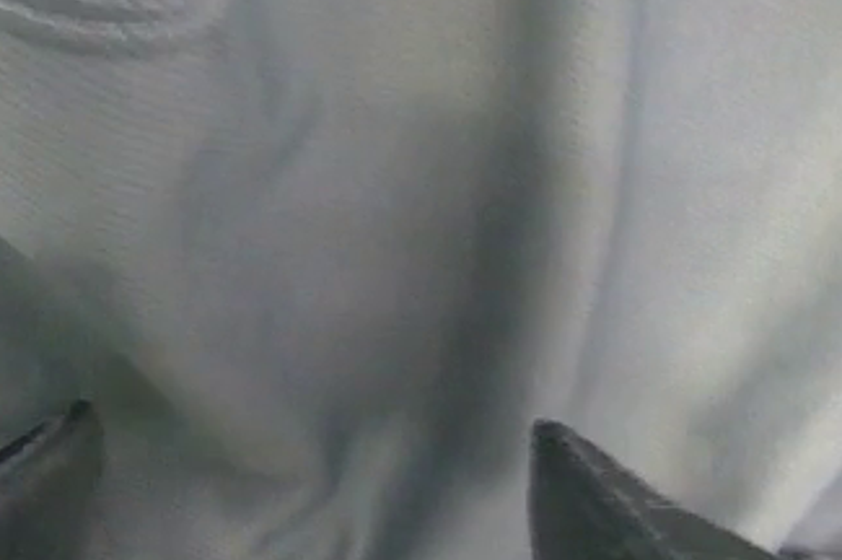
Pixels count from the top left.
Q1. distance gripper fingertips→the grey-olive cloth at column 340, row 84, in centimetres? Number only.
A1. 5.1

